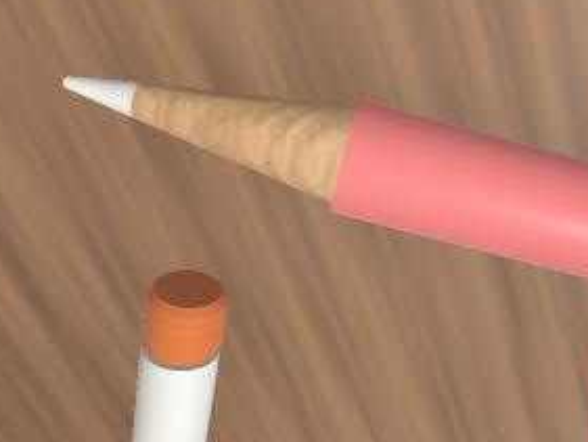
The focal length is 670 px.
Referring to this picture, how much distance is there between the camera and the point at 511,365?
0.341 feet

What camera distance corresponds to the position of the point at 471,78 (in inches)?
3.34

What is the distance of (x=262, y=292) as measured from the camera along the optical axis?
0.106 m

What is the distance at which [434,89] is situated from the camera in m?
0.087

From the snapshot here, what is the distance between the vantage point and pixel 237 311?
108 mm

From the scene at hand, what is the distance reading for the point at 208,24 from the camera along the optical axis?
89 mm

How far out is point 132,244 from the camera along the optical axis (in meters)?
0.106

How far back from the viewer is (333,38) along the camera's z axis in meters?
0.086
